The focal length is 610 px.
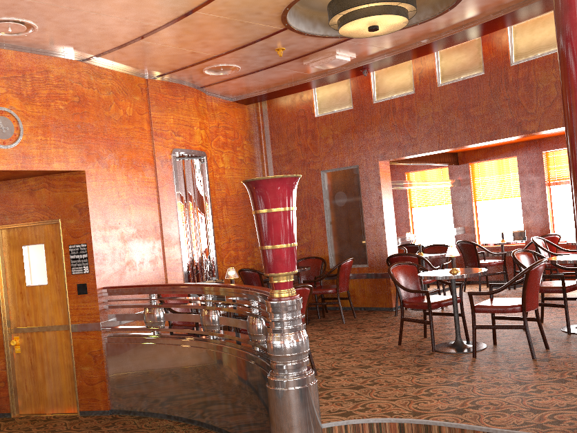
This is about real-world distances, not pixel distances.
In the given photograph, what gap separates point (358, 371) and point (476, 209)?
19.6 feet

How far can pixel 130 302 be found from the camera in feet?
21.3

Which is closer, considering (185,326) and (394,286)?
(185,326)

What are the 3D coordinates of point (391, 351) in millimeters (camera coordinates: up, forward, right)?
(-1304, 5917, 1000)

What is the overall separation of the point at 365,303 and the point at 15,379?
15.0ft

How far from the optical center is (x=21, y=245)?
6.36m

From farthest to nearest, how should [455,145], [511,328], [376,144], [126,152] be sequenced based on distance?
[376,144]
[455,145]
[126,152]
[511,328]

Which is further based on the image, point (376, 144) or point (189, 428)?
point (376, 144)

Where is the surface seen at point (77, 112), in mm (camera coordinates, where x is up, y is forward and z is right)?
(1035, 6083, -2095)

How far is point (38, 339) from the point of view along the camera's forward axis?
632 centimetres

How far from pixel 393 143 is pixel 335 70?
1267 mm

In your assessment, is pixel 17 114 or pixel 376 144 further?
pixel 376 144

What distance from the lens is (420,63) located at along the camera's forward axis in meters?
7.83

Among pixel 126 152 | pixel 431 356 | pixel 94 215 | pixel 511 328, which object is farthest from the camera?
pixel 126 152

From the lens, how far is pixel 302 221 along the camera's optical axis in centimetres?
922

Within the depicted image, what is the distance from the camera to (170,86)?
7350 mm

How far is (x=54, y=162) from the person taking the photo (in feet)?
19.2

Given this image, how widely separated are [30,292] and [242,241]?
10.4 feet

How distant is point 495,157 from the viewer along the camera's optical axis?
33.1ft

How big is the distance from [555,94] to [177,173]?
430 cm

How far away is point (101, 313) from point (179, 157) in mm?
2426

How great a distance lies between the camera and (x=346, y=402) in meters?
4.39

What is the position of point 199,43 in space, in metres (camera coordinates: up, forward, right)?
(1.73, 6.15, -0.90)
